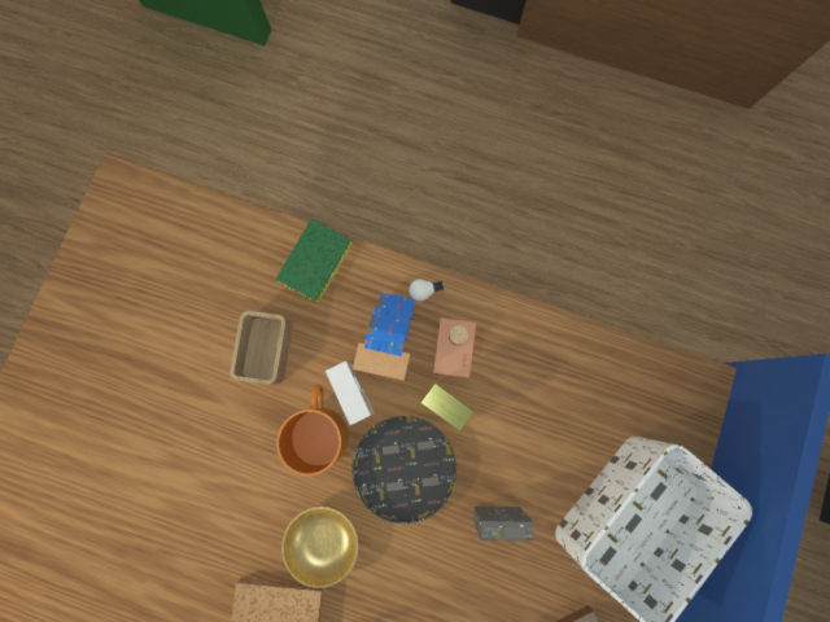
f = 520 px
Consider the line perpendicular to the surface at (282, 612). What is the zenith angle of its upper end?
0°.

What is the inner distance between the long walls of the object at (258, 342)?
6 cm.

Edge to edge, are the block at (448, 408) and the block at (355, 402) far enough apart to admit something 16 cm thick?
Nope.

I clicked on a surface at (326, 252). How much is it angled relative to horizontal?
0°.

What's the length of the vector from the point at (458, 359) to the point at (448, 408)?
10 cm.

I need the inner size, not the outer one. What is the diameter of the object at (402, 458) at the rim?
15 cm.

